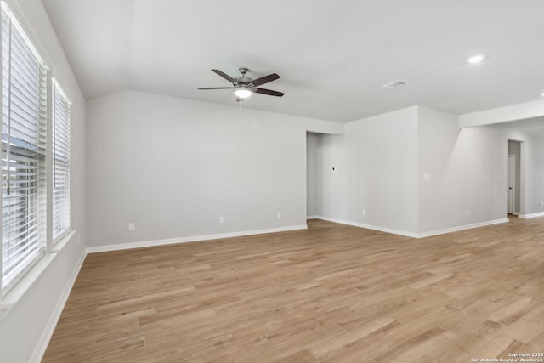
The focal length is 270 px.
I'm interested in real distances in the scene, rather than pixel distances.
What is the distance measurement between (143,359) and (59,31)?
9.09 feet

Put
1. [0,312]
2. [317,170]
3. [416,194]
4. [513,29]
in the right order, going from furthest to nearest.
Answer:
1. [317,170]
2. [416,194]
3. [513,29]
4. [0,312]

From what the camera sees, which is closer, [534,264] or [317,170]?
[534,264]

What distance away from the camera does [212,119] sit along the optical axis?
5.22 m

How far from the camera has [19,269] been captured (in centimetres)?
160

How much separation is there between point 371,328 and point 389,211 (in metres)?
4.19

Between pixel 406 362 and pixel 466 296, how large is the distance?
1474 millimetres

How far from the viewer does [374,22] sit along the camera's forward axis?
248cm

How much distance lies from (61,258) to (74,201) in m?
1.06

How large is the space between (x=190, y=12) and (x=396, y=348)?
314 cm

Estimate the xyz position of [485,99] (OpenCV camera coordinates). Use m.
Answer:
(3.89, -1.49, 4.87)

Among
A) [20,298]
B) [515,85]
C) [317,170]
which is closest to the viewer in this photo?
[20,298]

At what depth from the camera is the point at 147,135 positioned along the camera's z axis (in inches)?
183

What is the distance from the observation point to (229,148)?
540 centimetres

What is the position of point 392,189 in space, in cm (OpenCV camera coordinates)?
(263, 17, 583)

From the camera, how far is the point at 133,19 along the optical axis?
245 cm

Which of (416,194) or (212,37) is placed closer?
(212,37)

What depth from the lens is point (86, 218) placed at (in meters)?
4.19

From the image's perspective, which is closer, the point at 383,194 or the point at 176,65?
the point at 176,65

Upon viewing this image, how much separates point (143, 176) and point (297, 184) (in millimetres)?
3262

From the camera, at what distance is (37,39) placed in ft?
5.94

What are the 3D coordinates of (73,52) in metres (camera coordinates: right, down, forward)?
(-2.05, -1.34, 2.77)

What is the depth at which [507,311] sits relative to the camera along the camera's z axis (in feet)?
7.85
